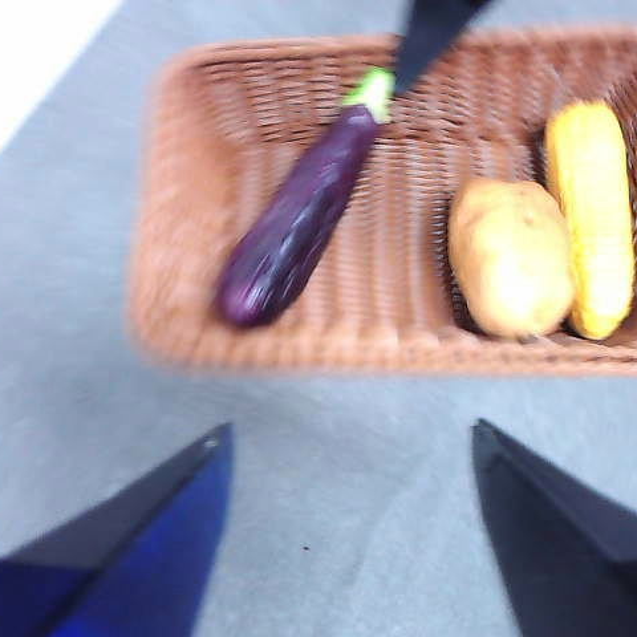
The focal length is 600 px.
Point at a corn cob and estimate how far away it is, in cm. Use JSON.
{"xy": [591, 214], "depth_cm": 34.3}
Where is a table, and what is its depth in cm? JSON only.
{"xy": [39, 400], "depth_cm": 53.7}
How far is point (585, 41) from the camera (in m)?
0.355
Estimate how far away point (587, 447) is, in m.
0.440
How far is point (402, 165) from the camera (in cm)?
42.5
